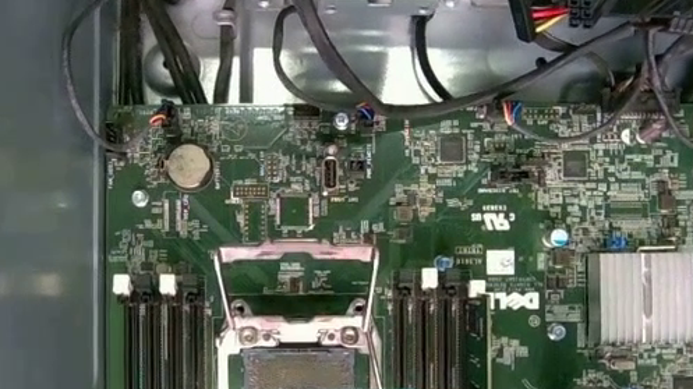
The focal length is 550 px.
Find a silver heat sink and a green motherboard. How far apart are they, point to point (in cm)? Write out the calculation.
Silver heat sink: at (642, 299), depth ≈ 24.7 cm
Green motherboard: at (280, 176), depth ≈ 25.9 cm
Gap in the image plane ≈ 17.3 cm
Depth gap = 25.9 - 24.7 = 1.2 cm
Total distance = √(gap in the image plane² + depth gap²) = √(17.3² + 1.2²) = 17.3 cm
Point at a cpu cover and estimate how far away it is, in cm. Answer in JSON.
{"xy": [296, 290], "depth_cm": 25.8}
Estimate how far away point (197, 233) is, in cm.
25.9
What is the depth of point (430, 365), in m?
0.254
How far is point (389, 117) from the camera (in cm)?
24.6
